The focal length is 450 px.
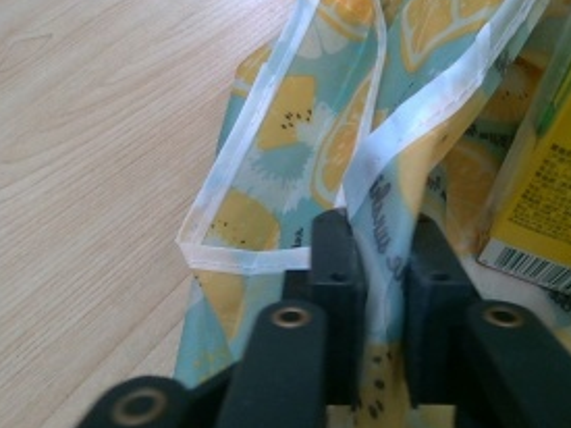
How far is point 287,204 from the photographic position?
17.1 cm

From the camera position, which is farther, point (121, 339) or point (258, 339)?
point (121, 339)

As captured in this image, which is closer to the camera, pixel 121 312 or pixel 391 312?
pixel 391 312

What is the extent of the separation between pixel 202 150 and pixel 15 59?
0.387 feet

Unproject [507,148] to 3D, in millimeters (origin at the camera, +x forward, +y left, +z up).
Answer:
(159, -82, 24)

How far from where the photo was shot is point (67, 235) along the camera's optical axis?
18.1cm

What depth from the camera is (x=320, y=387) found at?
0.187 feet

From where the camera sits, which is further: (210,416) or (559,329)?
(559,329)

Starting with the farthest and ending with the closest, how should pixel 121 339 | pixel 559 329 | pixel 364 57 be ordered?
pixel 364 57, pixel 121 339, pixel 559 329

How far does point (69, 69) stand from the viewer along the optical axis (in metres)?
0.222

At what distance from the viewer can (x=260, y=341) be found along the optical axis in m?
0.066

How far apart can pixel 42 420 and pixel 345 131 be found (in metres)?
0.143

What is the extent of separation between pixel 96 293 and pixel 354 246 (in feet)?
0.373

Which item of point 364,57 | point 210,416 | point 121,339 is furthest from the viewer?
point 364,57

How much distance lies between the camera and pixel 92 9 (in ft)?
0.783

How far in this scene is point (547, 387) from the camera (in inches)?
2.07

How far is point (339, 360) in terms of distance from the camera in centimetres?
7.7

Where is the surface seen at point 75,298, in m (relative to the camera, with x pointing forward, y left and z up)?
(0.168, 0.075, -0.030)

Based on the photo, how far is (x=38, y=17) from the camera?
243 mm

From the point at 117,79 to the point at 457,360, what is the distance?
19.6 cm

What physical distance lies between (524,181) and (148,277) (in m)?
0.128

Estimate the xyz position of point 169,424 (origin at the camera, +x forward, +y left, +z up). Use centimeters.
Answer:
(5.5, 1.4, -2.5)

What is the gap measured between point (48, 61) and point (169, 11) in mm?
62
